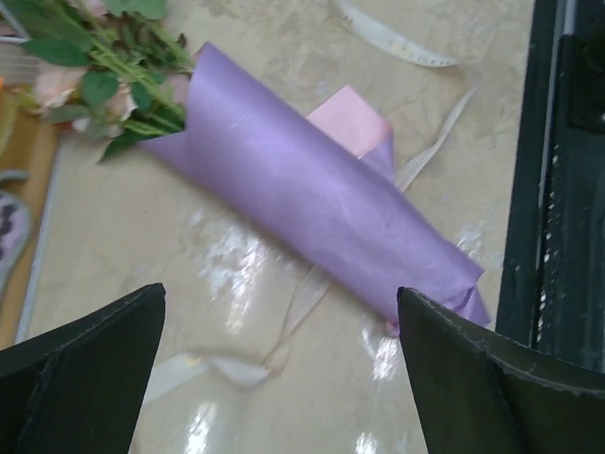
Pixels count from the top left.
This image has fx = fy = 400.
Say whether point (x=127, y=361) is located less than 7 centimetres from the camera that shot this.
no
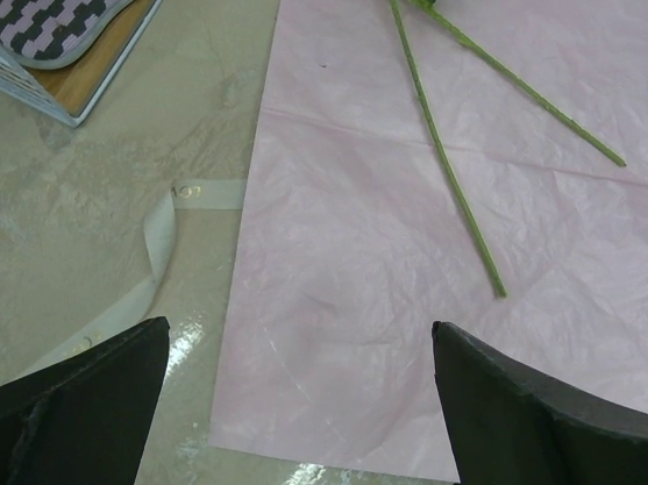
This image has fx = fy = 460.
Say whether point (x=102, y=235) is located less than 51 centimetres from the camera that shot this.
yes
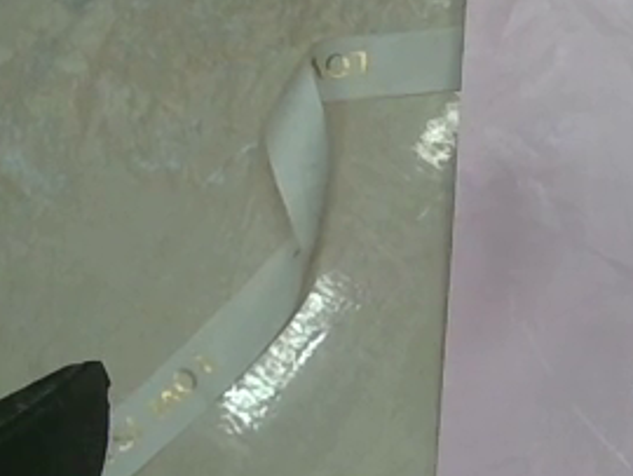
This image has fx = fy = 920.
Say whether point (x=366, y=385) is located less than 80 centimetres from the camera that shot this.
yes
